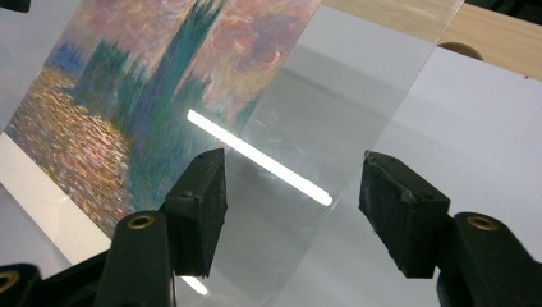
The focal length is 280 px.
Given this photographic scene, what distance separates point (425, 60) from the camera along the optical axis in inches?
9.87

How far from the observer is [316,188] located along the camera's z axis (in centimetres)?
21.0

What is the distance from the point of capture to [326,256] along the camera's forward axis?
0.189 m

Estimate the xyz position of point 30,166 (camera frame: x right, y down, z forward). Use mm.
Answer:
(-214, 12, 246)

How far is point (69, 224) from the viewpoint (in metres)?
0.218

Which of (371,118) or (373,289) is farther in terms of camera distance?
(371,118)

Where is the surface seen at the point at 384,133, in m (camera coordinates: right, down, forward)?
(0.092, -0.016, 0.224)

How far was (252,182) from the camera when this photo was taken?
0.218m

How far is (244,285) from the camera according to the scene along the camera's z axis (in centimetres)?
18.6

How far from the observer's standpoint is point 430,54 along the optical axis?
25.3 centimetres

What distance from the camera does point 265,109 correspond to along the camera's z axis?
0.246 m

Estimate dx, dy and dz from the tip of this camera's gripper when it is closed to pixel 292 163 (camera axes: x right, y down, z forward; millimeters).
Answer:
(8, 1, 109)

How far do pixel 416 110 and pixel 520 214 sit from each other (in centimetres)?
10.0

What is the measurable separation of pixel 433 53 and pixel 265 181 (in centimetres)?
19.5

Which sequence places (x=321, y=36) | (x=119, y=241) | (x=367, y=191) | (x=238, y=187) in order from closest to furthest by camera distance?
1. (x=119, y=241)
2. (x=367, y=191)
3. (x=238, y=187)
4. (x=321, y=36)

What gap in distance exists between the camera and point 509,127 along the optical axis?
214 mm

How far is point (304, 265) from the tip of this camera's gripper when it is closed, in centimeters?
10.4

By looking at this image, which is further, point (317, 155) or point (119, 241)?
point (317, 155)

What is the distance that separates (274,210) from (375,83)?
143 millimetres

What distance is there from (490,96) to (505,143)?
0.044 meters

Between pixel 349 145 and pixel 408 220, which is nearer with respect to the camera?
pixel 408 220

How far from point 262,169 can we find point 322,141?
5.4cm

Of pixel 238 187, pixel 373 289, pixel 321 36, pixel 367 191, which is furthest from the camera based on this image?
pixel 321 36

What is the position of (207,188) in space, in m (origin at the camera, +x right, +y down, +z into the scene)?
(-0.018, 0.010, 0.079)

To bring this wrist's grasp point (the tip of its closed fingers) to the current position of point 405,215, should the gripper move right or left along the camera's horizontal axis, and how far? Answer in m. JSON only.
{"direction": "right", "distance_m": 0.027}

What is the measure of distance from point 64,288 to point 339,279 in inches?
6.32

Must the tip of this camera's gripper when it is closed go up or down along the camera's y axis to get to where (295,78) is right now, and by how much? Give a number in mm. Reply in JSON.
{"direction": "up", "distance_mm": 75}
